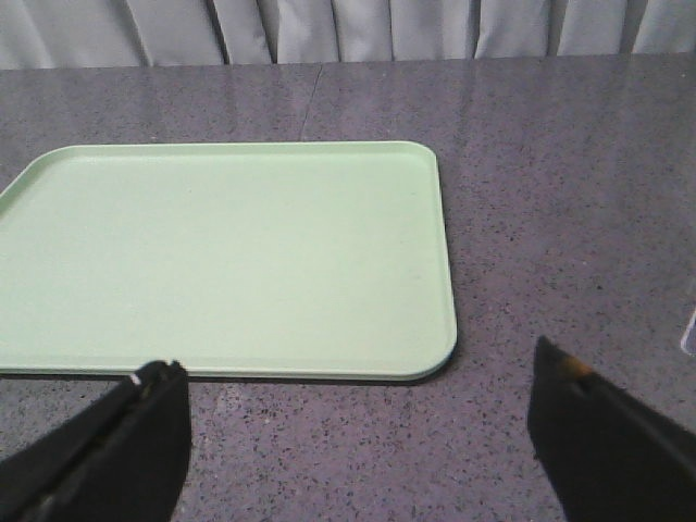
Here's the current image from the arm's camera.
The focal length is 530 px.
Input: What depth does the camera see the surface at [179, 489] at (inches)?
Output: 4.5 in
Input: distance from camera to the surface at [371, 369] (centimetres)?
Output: 30.4 cm
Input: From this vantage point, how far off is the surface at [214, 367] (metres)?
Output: 0.311 m
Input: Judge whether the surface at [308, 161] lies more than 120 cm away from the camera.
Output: no
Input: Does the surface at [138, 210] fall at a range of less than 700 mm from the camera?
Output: yes
